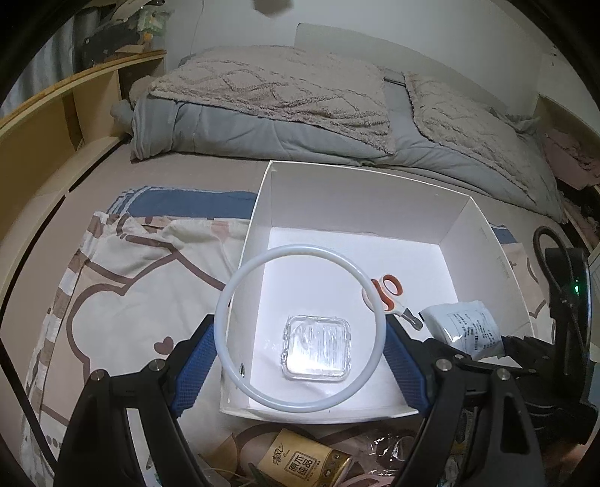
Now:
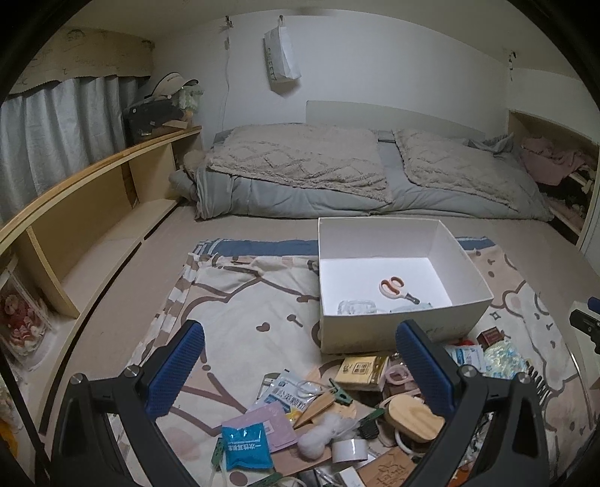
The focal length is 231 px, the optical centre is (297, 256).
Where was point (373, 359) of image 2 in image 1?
[325, 454]
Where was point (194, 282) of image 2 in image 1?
[90, 260]
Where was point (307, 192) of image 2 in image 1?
[277, 125]
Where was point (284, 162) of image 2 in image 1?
[250, 84]
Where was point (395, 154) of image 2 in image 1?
[403, 98]
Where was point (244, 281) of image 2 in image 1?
[152, 260]
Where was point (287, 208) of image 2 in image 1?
[245, 145]
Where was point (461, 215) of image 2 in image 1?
[475, 190]
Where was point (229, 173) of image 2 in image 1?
[174, 98]
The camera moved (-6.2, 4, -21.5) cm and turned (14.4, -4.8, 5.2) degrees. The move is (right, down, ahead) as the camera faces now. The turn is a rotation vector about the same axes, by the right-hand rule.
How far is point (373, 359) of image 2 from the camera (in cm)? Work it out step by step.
Match in image 1: (325, 454)
Lens distortion: too large to triangulate
Estimated depth ≈ 30.8 cm
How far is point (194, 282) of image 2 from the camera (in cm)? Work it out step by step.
Match in image 1: (90, 260)
Lens distortion: too large to triangulate
Estimated depth ≈ 47.0 cm
